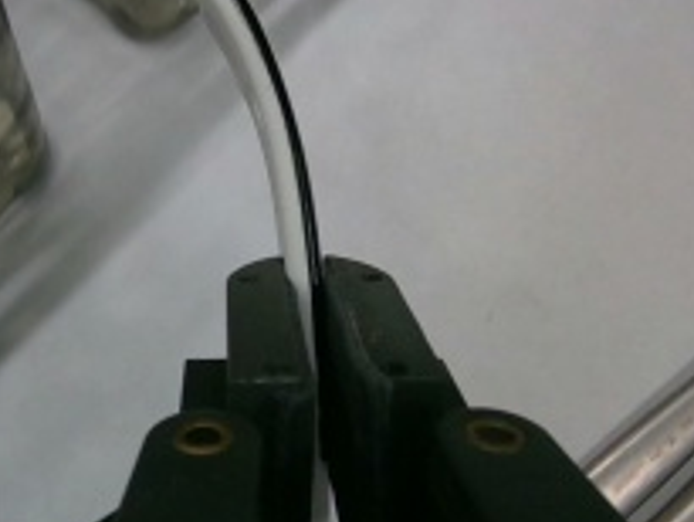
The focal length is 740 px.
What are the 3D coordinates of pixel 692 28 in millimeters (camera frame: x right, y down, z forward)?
(89, -61, 207)

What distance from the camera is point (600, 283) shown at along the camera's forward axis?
182mm

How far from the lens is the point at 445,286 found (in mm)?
172

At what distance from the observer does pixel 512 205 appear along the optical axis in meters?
0.182

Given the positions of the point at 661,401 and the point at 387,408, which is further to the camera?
the point at 661,401

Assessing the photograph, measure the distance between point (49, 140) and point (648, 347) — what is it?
146mm

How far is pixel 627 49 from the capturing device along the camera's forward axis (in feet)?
0.659

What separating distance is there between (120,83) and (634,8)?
13.5cm

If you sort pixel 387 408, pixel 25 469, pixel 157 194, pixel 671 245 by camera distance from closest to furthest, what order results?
1. pixel 387 408
2. pixel 25 469
3. pixel 157 194
4. pixel 671 245

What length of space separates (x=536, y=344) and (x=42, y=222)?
0.114m

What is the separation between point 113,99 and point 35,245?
39 mm

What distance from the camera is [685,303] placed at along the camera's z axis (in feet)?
0.609

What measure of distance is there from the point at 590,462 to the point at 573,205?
6.0 cm

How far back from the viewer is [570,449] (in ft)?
0.556

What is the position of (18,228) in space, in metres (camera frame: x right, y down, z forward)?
(-0.072, -0.007, 0.152)

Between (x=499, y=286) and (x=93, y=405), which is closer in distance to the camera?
(x=93, y=405)

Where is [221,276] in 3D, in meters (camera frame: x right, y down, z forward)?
(-0.028, 0.003, 0.161)

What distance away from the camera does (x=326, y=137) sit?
17.5 centimetres

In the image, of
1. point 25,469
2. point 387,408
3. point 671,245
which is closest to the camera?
point 387,408

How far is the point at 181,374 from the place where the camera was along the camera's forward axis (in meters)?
0.153

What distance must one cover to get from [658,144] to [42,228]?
15.1cm

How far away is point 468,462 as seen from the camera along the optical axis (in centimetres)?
5.8

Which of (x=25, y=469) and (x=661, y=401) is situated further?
(x=661, y=401)
